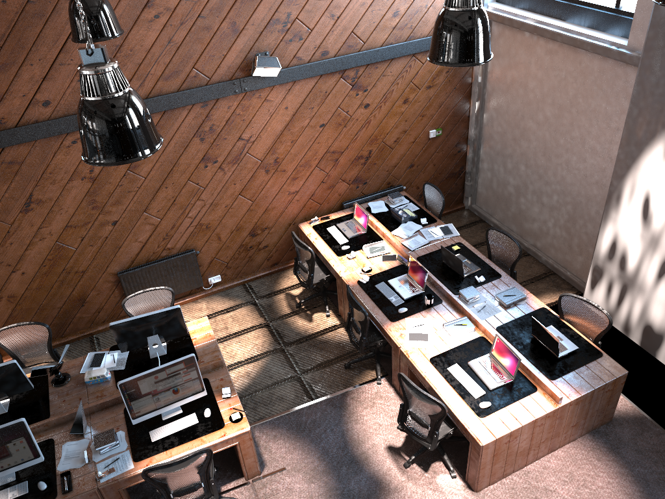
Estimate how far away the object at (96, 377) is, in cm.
592.4
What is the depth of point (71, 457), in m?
5.215
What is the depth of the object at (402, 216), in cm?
798.9
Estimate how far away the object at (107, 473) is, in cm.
500.9
